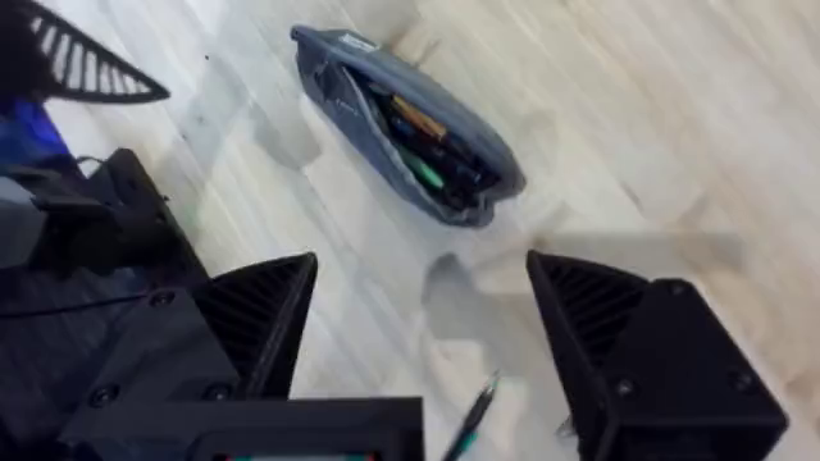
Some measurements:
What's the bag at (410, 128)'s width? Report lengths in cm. 9.0
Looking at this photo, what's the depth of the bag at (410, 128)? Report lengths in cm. 40.1
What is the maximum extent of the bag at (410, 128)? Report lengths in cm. 22.5
